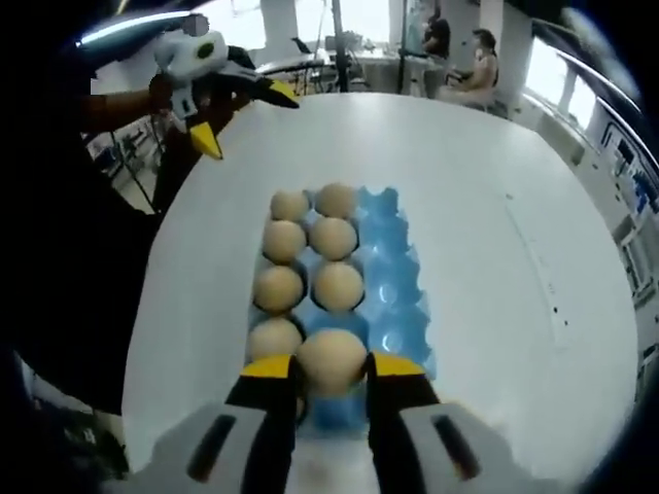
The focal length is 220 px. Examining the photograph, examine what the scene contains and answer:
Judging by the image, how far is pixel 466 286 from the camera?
0.20m

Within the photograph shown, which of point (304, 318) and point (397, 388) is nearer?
point (397, 388)

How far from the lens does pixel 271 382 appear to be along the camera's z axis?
2.91 inches

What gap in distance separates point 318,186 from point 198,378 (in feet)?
0.93

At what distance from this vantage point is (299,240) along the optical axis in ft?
0.60

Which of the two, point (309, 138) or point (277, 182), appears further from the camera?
point (309, 138)

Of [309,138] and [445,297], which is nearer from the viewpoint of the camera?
[445,297]

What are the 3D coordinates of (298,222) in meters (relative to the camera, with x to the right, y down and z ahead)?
(-0.033, -0.029, 0.208)

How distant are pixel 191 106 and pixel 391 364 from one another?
0.944ft

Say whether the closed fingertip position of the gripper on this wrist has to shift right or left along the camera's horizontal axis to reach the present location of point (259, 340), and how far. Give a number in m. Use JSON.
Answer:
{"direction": "left", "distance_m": 0.061}

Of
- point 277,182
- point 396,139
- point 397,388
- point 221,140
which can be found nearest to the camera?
point 397,388

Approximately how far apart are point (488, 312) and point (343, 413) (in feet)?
0.58

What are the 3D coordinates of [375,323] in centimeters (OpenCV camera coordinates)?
(3.2, 5.3, 15.4)

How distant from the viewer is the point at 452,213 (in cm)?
25.5

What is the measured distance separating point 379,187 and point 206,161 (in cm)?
36.4

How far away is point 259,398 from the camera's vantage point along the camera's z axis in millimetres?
62

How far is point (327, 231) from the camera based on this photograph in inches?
7.19

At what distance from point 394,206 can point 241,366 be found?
0.749 ft

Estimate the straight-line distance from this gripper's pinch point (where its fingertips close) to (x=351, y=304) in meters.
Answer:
0.03

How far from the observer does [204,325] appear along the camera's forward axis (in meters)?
0.19

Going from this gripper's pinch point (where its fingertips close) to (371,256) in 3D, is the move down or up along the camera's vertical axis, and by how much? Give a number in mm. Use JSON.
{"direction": "up", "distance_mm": 52}

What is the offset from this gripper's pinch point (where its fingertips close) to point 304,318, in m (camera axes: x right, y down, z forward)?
(-0.032, -0.007, 0.027)

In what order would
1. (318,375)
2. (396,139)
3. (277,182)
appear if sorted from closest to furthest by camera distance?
(318,375) < (277,182) < (396,139)

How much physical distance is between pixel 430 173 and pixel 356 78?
3.32 m

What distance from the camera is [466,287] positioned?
7.85 inches

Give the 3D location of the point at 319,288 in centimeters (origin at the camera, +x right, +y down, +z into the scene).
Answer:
(-0.9, 2.6, 15.9)

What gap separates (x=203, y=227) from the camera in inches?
10.65
